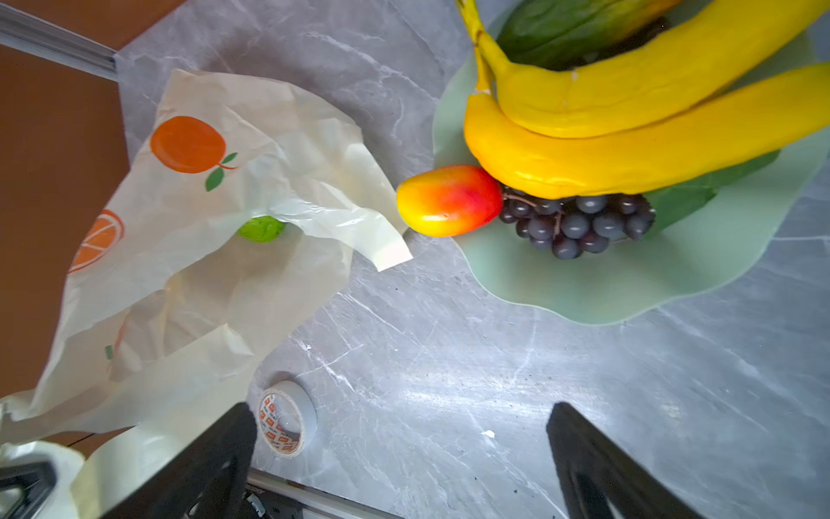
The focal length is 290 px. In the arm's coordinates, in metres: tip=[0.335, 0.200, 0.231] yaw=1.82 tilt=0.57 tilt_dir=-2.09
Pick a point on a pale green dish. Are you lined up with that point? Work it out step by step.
Pale green dish: pixel (606, 287)
Where the gripper would land: (498, 292)
Gap right in the image ≈ 0.083 m
Gap up in the image ≈ 0.018 m
Image right, in the arm's axes = (cos(yaw), sin(yaw)) = (cos(1.82), sin(1.82)) = (-0.247, 0.969)
Image up, in the arm's axes = (-sin(yaw), cos(yaw)) = (-0.969, -0.247)
Move = gap right × image right + gap up × image up = 0.083 × (-0.247, 0.969) + 0.018 × (-0.969, -0.247) = (-0.038, 0.076) m
New position = tip + move = (0.335, 0.200) + (-0.038, 0.076) = (0.297, 0.276) m
Distance to move = √((-0.038)² + 0.076²) = 0.085 m
Lined up (within 0.02 m)? 0.085 ≥ 0.02, so no
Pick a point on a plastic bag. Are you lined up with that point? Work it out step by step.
Plastic bag: pixel (283, 164)
Where the gripper would land: (498, 292)
Gap right in the image ≈ -0.187 m
Gap up in the image ≈ 0.114 m
Image right, in the arm's axes = (cos(yaw), sin(yaw)) = (cos(1.82), sin(1.82)) = (-0.247, 0.969)
Image up, in the arm's axes = (-sin(yaw), cos(yaw)) = (-0.969, -0.247)
Move = gap right × image right + gap up × image up = -0.187 × (-0.247, 0.969) + 0.114 × (-0.969, -0.247) = (-0.064, -0.209) m
New position = tip + move = (0.335, 0.200) + (-0.064, -0.209) = (0.271, -0.009) m
Distance to move = √((-0.064)² + (-0.209)²) = 0.219 m
Lined up (within 0.02 m)? 0.219 ≥ 0.02, so no
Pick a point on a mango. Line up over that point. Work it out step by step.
Mango: pixel (448, 199)
Where the gripper would land: (498, 292)
Gap right in the image ≈ -0.026 m
Gap up in the image ≈ 0.078 m
Image right, in the arm's axes = (cos(yaw), sin(yaw)) = (cos(1.82), sin(1.82)) = (-0.247, 0.969)
Image up, in the arm's axes = (-sin(yaw), cos(yaw)) = (-0.969, -0.247)
Move = gap right × image right + gap up × image up = -0.026 × (-0.247, 0.969) + 0.078 × (-0.969, -0.247) = (-0.069, -0.044) m
New position = tip + move = (0.335, 0.200) + (-0.069, -0.044) = (0.266, 0.156) m
Distance to move = √((-0.069)² + (-0.044)²) = 0.082 m
Lined up before moving (within 0.02 m)? 0.082 ≥ 0.02, so no
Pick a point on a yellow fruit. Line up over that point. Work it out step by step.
Yellow fruit: pixel (629, 91)
Where the gripper would land: (498, 292)
Gap right in the image ≈ 0.074 m
Gap up in the image ≈ 0.120 m
Image right, in the arm's axes = (cos(yaw), sin(yaw)) = (cos(1.82), sin(1.82)) = (-0.247, 0.969)
Image up, in the arm's axes = (-sin(yaw), cos(yaw)) = (-0.969, -0.247)
Move = gap right × image right + gap up × image up = 0.074 × (-0.247, 0.969) + 0.120 × (-0.969, -0.247) = (-0.135, 0.042) m
New position = tip + move = (0.335, 0.200) + (-0.135, 0.042) = (0.200, 0.242) m
Distance to move = √((-0.135)² + 0.042²) = 0.141 m
Lined up before moving (within 0.02 m)? 0.141 ≥ 0.02, so no
